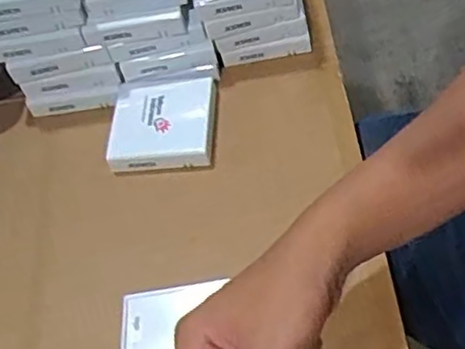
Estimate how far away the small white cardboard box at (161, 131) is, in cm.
57.4
